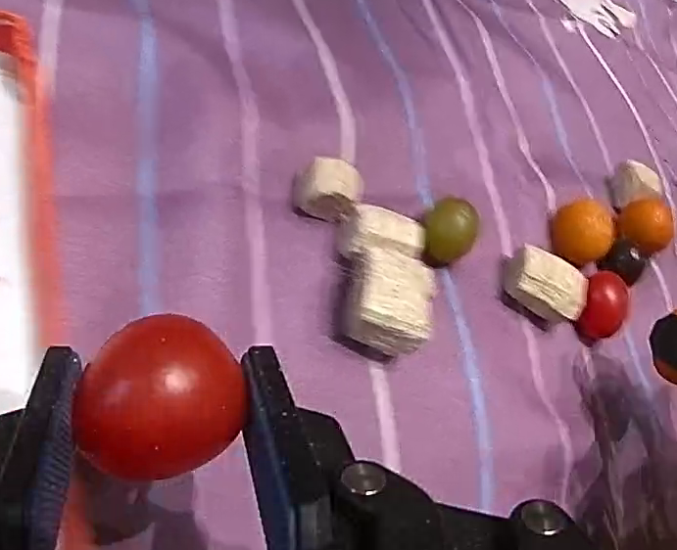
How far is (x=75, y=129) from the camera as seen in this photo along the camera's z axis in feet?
0.68

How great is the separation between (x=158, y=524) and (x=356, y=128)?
0.18 meters

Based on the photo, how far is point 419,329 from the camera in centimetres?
20.9

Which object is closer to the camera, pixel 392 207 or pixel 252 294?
pixel 252 294

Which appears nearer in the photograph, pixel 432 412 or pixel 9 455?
pixel 9 455

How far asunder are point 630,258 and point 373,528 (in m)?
0.27

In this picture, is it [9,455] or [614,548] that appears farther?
[614,548]

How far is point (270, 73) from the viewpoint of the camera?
0.26 m

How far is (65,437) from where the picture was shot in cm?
9.5

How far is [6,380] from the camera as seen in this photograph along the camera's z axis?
162 millimetres

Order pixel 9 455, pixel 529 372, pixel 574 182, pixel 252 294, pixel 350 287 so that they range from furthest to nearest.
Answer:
1. pixel 574 182
2. pixel 529 372
3. pixel 350 287
4. pixel 252 294
5. pixel 9 455

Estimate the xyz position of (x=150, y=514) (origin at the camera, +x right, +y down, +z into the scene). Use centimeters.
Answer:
(-5.3, 7.4, 16.8)

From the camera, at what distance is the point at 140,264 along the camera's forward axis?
0.648ft

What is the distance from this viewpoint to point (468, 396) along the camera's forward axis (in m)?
0.24

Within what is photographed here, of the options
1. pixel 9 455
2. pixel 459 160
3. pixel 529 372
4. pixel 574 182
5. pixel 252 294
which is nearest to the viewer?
pixel 9 455

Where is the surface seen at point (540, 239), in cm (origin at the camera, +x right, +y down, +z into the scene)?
(10.4, -1.5, 29.6)

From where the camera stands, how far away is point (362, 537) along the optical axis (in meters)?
0.08

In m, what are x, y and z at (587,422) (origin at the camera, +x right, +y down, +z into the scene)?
(0.121, 0.069, 0.262)

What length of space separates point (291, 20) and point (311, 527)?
0.859 ft

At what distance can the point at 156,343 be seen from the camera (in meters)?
0.10

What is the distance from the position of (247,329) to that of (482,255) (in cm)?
12.1

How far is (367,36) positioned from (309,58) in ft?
0.16
